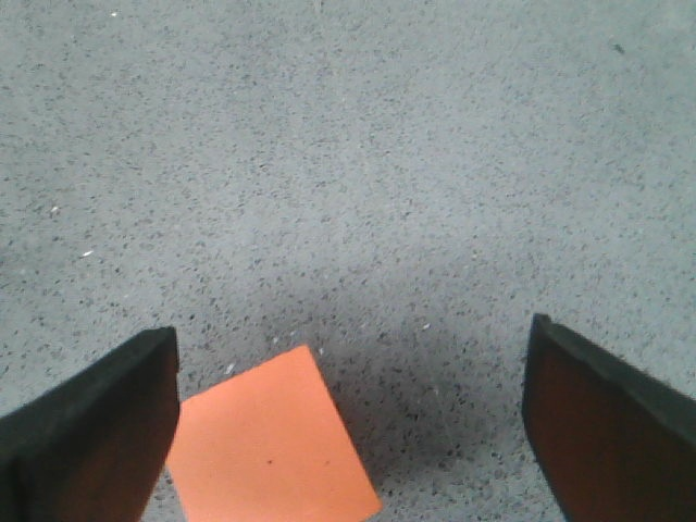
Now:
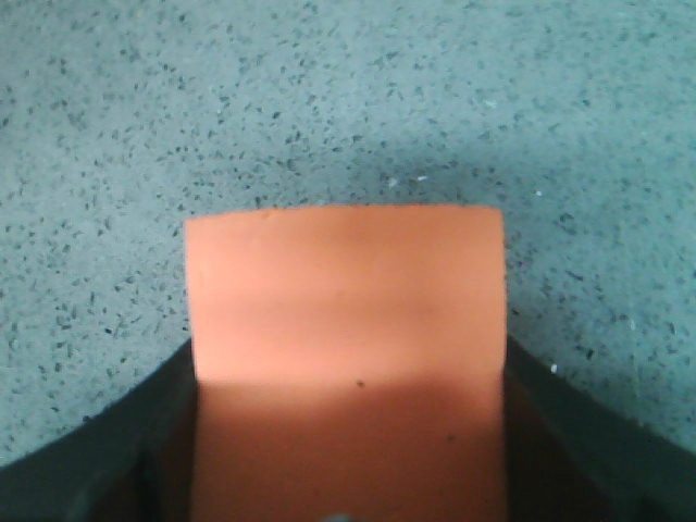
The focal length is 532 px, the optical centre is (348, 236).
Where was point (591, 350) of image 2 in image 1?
[416, 415]
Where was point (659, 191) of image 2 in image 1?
[433, 306]
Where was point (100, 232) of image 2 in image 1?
hidden
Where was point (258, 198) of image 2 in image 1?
[187, 373]
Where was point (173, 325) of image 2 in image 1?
hidden
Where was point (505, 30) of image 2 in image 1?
[322, 230]
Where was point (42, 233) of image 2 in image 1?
hidden
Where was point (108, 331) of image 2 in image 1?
hidden
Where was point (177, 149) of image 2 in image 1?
hidden
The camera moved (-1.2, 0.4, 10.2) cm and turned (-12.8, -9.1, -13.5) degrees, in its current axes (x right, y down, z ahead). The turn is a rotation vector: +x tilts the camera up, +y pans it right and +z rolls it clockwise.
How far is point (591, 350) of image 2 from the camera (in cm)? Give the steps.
In image 1: (416, 415)
Lens distortion: small
With the camera's turn undone = (416, 415) rotated by (12.8, 9.1, 13.5) degrees = (469, 314)
Shift in x = 469 − 591 = -122 px
Pixels from centre = 469 − 348 = 121 px
Depth = (focal length × move right − pixels from centre × move ahead) / shift = (532 × (-1.2) − 121 × 10.2) / (-122) = (-638.4 − 1234.2) / (-122) = -1872.6 / (-122) = 15.3 cm
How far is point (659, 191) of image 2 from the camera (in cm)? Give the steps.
In image 1: (433, 306)
Lens distortion: small
With the camera's turn undone = (433, 306) rotated by (12.8, 9.1, 13.5) degrees = (516, 216)
Shift in x = 516 − 659 = -143 px
Pixels from centre = 516 − 348 = 168 px
Depth = (focal length × move right − pixels from centre × move ahead) / shift = (532 × (-1.2) − 168 × 10.2) / (-143) = (-638.4 − 1713.6) / (-143) = -2352 / (-143) = 16.4 cm
